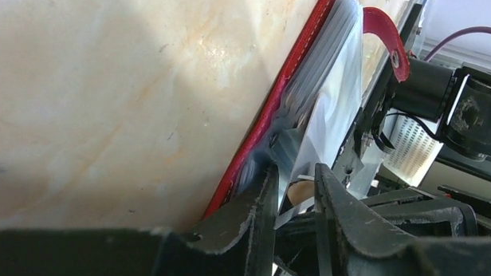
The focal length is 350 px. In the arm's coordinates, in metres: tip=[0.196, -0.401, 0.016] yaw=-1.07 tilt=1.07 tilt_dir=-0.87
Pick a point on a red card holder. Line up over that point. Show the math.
Red card holder: at (379, 25)
Spot straight below the gripper: (294, 170)
Error right in the image ≈ 0.088 m
Error up in the image ≈ 0.034 m
Image right, in the arm's axes = (cos(yaw), sin(yaw)) = (cos(-1.07), sin(-1.07)) = (0.480, -0.877)
Image up, in the arm's axes = (-sin(yaw), cos(yaw)) = (0.877, 0.480)
Move = error right × image right + error up × image up = 0.088 × (0.480, -0.877) + 0.034 × (0.877, 0.480) = (0.072, -0.061) m
New position = tip + move = (0.196, -0.401) + (0.072, -0.061) = (0.268, -0.462) m
Distance to move = √(0.072² + (-0.061)²) = 0.094 m
Lined up before moving (within 0.02 m)? 0.094 ≥ 0.02, so no
